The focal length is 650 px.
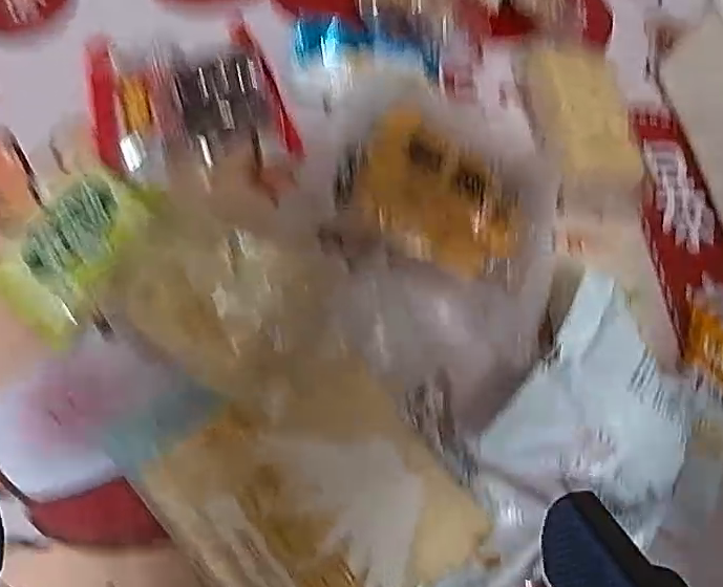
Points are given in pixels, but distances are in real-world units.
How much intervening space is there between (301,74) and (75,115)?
11.0 cm

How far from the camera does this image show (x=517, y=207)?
26.4cm

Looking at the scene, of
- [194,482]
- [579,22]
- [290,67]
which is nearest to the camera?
[194,482]

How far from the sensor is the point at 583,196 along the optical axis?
1.062ft

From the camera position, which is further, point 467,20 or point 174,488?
point 467,20

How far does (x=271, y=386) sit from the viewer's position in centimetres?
21.5

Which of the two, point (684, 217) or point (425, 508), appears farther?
point (684, 217)

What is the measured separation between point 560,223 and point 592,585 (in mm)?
241

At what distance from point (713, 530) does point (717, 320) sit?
0.114m

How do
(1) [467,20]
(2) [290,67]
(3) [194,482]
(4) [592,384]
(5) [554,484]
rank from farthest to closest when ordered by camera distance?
(1) [467,20]
(2) [290,67]
(5) [554,484]
(4) [592,384]
(3) [194,482]

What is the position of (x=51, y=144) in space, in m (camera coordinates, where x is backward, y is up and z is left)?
(-0.255, 0.067, 0.134)

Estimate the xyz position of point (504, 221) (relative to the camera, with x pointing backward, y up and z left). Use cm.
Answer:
(-26.0, 2.9, -5.9)

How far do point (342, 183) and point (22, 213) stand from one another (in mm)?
134

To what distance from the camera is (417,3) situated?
0.310 meters

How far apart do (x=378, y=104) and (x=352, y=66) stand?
0.128 ft

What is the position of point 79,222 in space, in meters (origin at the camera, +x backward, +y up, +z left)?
(-0.230, 0.028, 0.107)

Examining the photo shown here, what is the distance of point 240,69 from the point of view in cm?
27.0

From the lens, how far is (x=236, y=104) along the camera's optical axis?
0.267 metres

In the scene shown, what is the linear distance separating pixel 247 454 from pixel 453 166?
0.139 m

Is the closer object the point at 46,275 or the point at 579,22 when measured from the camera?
the point at 46,275

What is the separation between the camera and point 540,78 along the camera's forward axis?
331mm

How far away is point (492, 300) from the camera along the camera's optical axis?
0.262 m

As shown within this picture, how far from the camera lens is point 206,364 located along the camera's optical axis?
21.2cm
